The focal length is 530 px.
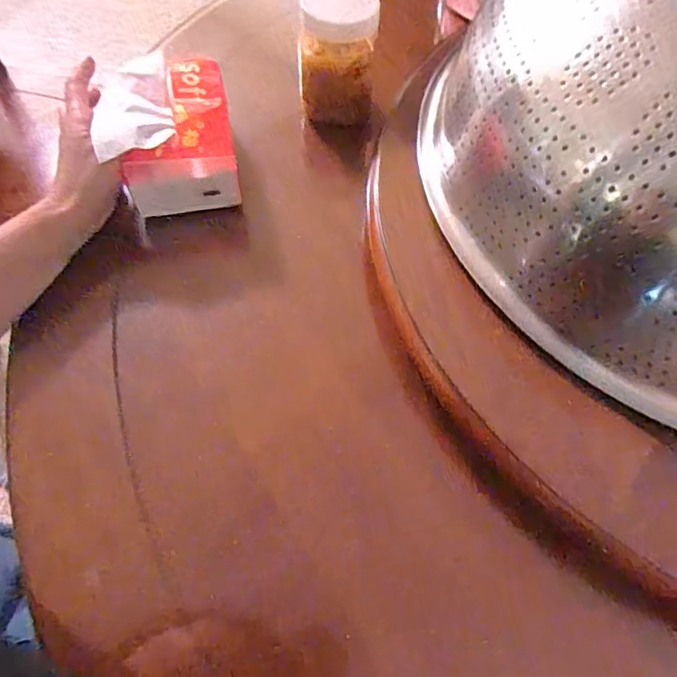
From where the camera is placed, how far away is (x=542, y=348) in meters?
0.363

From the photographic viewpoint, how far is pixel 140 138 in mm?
421

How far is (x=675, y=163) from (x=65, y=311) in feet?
1.386

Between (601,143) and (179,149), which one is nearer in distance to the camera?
(601,143)

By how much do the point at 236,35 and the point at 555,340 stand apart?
549 mm

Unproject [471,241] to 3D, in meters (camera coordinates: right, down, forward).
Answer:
(0.099, -0.072, 0.394)

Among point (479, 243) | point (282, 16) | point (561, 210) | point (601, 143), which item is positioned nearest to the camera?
point (601, 143)

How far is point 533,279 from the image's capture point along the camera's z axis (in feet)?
1.146

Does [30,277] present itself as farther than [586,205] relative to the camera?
Yes

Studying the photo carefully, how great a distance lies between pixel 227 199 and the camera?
0.465m

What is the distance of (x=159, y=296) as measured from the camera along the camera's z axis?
1.467 ft

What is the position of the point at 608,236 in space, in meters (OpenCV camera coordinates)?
(0.152, -0.057, 0.299)

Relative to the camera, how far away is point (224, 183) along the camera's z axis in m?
0.451

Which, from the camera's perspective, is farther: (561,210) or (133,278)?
(133,278)

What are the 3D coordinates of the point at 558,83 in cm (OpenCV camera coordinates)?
(12.6, -14.6, 30.4)

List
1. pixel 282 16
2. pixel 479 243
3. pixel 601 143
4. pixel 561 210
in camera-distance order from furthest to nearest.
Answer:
pixel 282 16 > pixel 479 243 > pixel 561 210 > pixel 601 143

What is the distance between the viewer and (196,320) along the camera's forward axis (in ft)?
1.453

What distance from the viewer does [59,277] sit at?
42.4 cm

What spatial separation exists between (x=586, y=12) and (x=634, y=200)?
11.7cm

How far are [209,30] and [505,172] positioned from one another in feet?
1.613

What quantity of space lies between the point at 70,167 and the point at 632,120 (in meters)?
0.392

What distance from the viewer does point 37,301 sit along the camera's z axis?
0.419 metres

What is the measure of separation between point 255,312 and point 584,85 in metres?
0.282
